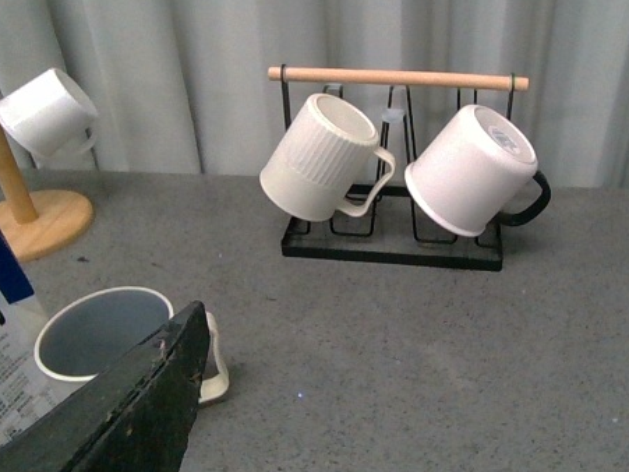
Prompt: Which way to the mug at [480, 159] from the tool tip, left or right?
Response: right

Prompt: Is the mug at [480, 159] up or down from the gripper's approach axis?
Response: down

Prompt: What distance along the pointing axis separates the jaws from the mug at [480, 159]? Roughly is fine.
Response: around 0.34 metres

